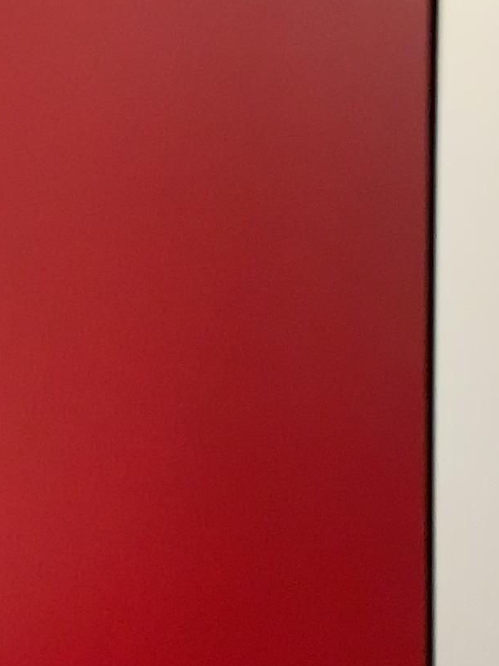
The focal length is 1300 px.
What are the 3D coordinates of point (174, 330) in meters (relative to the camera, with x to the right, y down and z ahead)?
(-0.04, 0.00, 0.76)

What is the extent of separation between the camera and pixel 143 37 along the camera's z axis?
28.2 inches

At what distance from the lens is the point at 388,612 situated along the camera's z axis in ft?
2.44

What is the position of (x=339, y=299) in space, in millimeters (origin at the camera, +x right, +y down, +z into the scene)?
(48, -18, 701)

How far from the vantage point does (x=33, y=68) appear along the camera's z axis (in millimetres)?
765

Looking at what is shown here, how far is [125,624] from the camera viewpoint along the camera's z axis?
855 mm

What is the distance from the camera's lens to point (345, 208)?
2.24 ft

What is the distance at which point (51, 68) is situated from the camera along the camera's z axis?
0.76m

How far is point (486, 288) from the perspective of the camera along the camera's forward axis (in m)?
0.65

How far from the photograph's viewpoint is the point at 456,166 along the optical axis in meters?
0.64

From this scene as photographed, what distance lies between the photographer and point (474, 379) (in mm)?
665
